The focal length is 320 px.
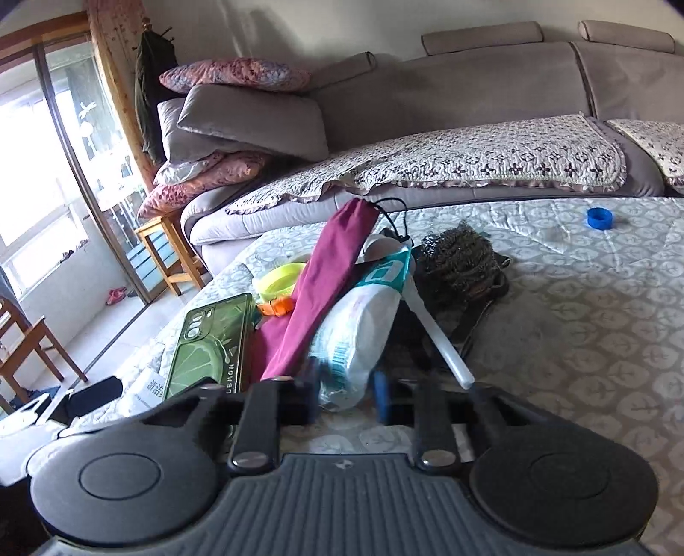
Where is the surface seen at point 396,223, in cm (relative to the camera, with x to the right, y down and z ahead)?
(5.2, -7.5, 33.5)

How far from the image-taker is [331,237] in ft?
0.510

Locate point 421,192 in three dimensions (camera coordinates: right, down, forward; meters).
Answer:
(0.159, -0.216, 0.648)

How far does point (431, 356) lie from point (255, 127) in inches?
43.36

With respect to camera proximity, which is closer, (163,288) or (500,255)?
(500,255)

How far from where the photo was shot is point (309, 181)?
835 millimetres

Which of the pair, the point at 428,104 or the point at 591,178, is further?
the point at 428,104

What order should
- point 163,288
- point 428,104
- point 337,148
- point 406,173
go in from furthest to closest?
point 163,288, point 337,148, point 428,104, point 406,173

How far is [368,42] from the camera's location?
3.444ft

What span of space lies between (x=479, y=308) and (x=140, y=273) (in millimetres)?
1802

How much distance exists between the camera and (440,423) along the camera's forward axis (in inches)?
2.72

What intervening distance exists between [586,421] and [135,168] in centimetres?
187.3

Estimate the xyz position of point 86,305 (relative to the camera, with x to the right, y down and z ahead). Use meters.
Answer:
(-1.914, 0.091, 1.757)

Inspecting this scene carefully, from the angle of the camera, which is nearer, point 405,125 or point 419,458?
point 419,458

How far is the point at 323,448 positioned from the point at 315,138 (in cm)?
122.5

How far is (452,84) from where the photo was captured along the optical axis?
982 millimetres

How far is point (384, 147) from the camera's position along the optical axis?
98.6cm

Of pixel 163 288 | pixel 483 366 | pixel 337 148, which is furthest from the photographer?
pixel 163 288

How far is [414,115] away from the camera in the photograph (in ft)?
3.611

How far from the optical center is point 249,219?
907 mm

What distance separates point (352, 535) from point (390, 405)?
0.167 feet

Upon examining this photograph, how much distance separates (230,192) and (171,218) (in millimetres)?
359

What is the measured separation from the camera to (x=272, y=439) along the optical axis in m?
0.063
